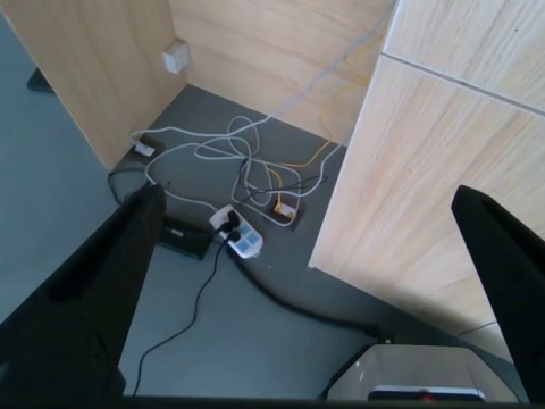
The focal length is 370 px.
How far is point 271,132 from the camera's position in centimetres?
119.4

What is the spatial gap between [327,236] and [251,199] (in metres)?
0.348

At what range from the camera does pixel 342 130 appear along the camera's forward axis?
112.4 cm

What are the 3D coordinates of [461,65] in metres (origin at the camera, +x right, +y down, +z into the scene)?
(0.193, -0.141, 0.376)

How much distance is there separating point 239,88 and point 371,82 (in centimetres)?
80.3

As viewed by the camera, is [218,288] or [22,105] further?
[22,105]

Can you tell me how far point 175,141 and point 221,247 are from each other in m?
0.376

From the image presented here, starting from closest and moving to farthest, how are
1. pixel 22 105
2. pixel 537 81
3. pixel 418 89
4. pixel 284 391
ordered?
pixel 537 81 → pixel 418 89 → pixel 284 391 → pixel 22 105

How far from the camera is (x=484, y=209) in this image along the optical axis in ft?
0.365

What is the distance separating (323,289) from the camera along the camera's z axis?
0.985m

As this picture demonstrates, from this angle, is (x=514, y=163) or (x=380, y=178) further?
(x=380, y=178)

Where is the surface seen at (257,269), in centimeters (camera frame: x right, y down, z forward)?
(-3.9, 17.3, 100.2)

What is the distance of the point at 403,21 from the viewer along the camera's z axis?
0.369 metres

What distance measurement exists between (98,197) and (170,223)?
22.2cm

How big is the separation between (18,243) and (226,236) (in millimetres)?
541

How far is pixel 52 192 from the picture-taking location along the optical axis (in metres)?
1.073

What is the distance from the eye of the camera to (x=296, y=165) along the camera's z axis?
1145 millimetres

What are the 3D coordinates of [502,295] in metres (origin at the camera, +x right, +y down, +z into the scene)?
(0.063, 0.025, 0.100)

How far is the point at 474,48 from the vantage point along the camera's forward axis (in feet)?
1.174

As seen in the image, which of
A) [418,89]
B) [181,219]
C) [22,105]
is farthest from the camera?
[22,105]

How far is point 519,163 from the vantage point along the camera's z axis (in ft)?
1.437

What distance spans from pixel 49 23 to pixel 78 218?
0.485m
